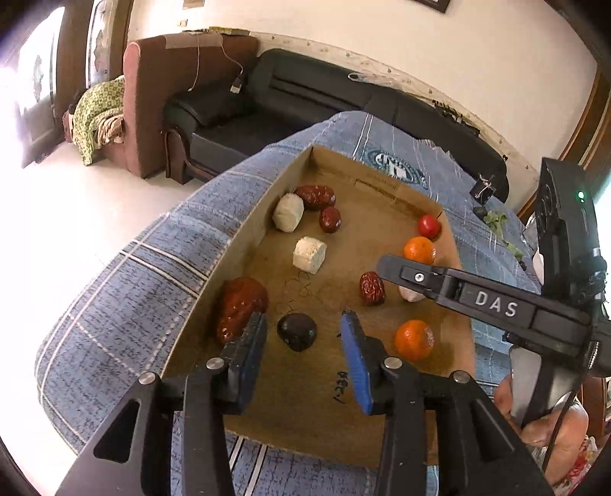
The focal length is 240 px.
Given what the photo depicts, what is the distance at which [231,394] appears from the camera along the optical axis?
0.217 feet

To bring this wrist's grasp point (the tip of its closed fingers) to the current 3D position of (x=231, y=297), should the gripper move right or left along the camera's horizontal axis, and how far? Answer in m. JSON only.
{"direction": "left", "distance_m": 0.045}

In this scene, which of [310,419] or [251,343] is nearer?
[251,343]

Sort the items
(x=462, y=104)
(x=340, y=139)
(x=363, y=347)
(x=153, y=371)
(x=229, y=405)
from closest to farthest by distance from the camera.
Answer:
1. (x=229, y=405)
2. (x=363, y=347)
3. (x=153, y=371)
4. (x=340, y=139)
5. (x=462, y=104)

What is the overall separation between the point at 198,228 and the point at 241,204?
50 millimetres

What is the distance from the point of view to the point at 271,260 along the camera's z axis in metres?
0.189

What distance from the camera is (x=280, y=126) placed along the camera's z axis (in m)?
1.210

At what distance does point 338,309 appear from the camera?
0.178 metres

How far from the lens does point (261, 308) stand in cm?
14.4

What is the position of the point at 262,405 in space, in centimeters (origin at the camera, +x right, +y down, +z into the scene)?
(-2.5, 9.0, 12.0)

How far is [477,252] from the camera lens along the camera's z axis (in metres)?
0.308

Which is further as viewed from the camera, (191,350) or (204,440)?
(191,350)

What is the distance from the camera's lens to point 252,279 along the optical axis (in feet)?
0.496

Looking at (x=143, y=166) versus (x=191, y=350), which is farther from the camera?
(x=143, y=166)

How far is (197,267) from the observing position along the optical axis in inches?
6.34

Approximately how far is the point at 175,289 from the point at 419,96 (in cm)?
159.0

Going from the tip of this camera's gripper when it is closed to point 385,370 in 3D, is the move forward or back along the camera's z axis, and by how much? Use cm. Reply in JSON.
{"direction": "back", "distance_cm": 6.1}

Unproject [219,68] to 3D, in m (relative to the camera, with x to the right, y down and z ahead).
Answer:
(-0.519, -1.146, 1.010)

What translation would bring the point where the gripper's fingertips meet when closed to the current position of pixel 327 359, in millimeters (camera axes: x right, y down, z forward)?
(16, 35, 20)

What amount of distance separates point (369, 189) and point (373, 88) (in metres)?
1.184

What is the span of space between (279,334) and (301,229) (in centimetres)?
10.8

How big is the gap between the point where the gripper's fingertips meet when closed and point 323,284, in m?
0.061

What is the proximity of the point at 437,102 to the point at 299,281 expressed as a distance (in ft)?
5.090

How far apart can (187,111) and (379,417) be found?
1348 millimetres

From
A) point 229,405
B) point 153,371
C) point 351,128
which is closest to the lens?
point 229,405

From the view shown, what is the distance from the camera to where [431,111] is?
1.019 metres

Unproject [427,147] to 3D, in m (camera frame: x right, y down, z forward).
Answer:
(0.371, -0.331, 0.587)
